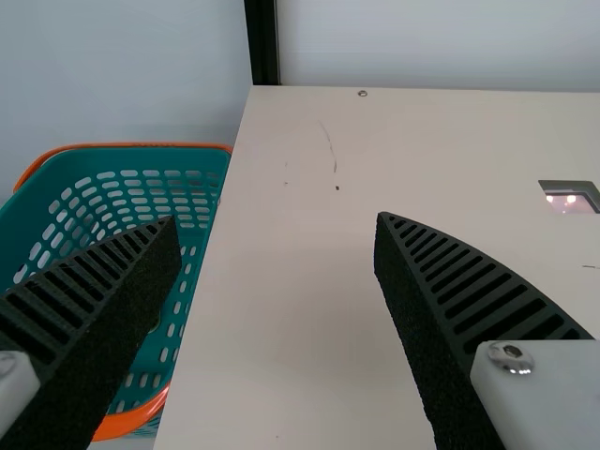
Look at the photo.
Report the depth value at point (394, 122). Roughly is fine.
485 mm, roughly.
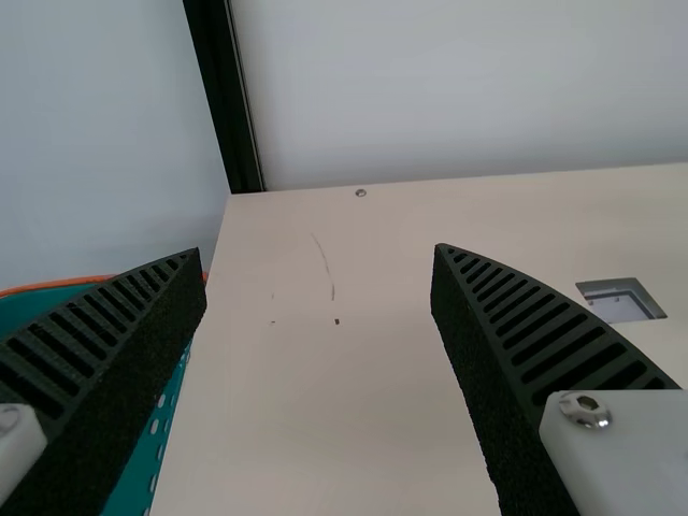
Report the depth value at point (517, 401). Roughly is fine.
76 mm, roughly.
